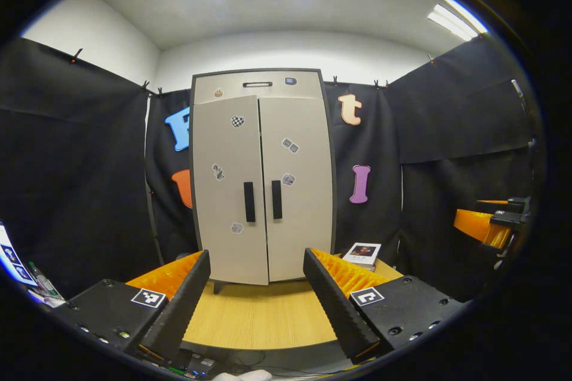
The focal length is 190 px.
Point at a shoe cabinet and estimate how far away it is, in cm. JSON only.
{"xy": [262, 178], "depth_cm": 57.8}
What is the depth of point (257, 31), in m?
1.704
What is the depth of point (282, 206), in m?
0.576
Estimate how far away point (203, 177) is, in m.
0.622
